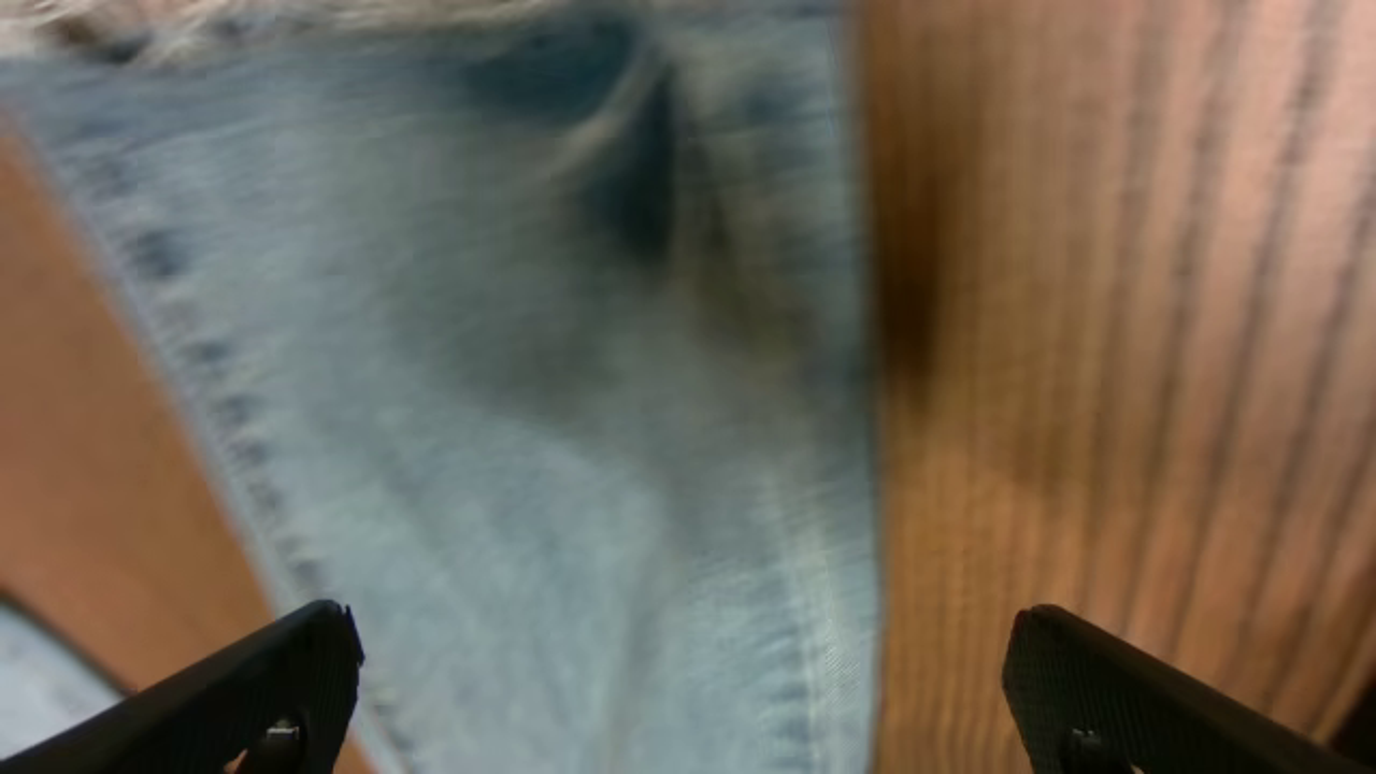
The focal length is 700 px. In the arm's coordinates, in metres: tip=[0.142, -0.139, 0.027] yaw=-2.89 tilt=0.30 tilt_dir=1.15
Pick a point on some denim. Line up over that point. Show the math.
Denim: at (476, 239)
Going straight down, the gripper lands at: (721, 455)
Error right in the image ≈ -0.040 m
Error up in the image ≈ 0.037 m
Image right, in the arm's axes = (cos(yaw), sin(yaw)) = (cos(-2.89), sin(-2.89)) = (-0.969, -0.249)
Image up, in the arm's axes = (-sin(yaw), cos(yaw)) = (0.249, -0.969)
Move = error right × image right + error up × image up = -0.040 × (-0.969, -0.249) + 0.037 × (0.249, -0.969) = (0.048, -0.026) m
Target = tip + move = (0.142, -0.139) + (0.048, -0.026) = (0.190, -0.165) m
Length of the move = √(0.048² + (-0.026)²) = 0.055 m
Lined up before the move (within 0.02 m)? 0.055 ≥ 0.02, so no
